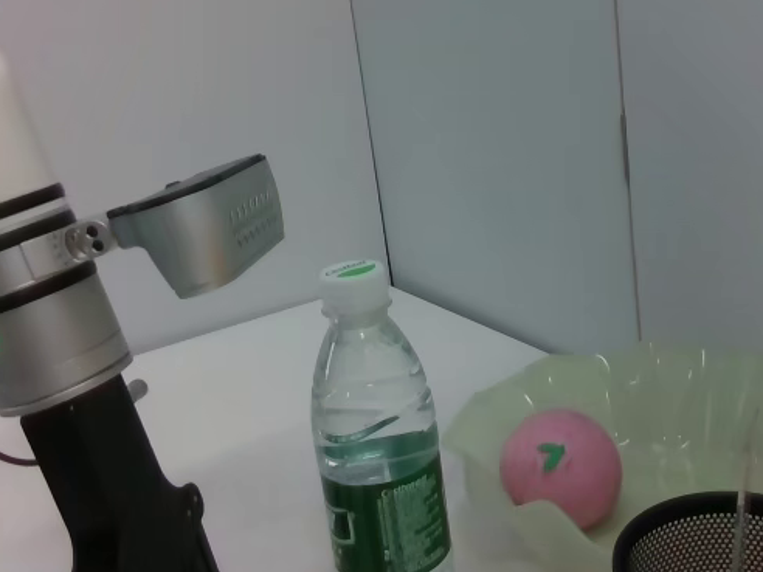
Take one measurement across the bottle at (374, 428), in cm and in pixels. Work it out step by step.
Actual span ≈ 5.6 cm
Edges: (314, 436), (434, 421)
Span in pixels = sqrt((434 - 314)^2 + (436 - 421)^2) = 121 px
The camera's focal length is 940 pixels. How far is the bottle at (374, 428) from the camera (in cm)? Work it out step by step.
Depth = focal length * actual span / span in pixels = 940 * 5.6 / 121 = 43.5 cm
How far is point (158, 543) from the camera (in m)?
0.379
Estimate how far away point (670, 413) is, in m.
0.592
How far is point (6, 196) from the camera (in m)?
0.350
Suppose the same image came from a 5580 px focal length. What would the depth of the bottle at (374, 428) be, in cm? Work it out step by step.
Depth = focal length * actual span / span in pixels = 5580 * 5.6 / 121 = 258.2 cm
